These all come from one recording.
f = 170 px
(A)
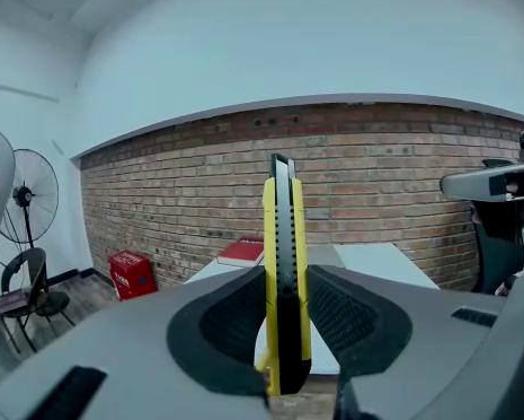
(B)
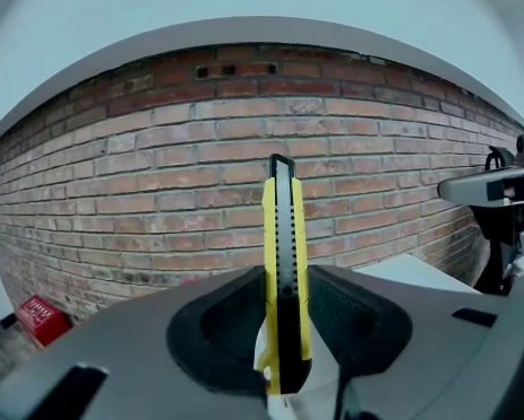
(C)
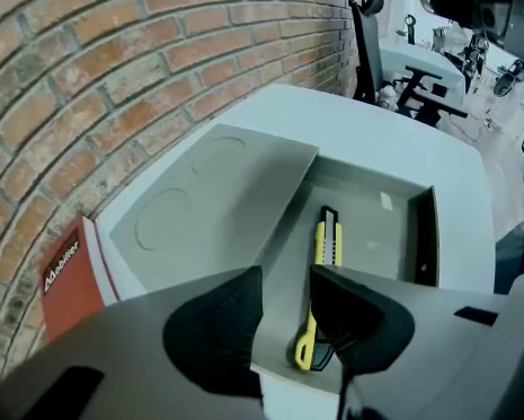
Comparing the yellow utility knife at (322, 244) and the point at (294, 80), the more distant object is the point at (294, 80).
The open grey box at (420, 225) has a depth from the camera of 15.8 centimetres.
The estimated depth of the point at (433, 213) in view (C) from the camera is 13.4 centimetres.
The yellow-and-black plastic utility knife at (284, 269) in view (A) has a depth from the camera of 10.5 centimetres.
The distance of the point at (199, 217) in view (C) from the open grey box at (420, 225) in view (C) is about 25.8 centimetres.
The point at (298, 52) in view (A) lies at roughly 53.0 centimetres from the camera.
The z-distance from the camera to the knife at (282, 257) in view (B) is 10.7 centimetres.
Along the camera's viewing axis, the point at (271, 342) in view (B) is 9.4 centimetres out.
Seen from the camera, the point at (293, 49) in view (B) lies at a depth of 35.0 centimetres.
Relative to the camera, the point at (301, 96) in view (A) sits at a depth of 57.5 centimetres.
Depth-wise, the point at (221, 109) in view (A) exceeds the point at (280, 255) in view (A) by 58.9 centimetres.
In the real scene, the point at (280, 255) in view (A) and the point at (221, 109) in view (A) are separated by 79.2 centimetres, point to point.
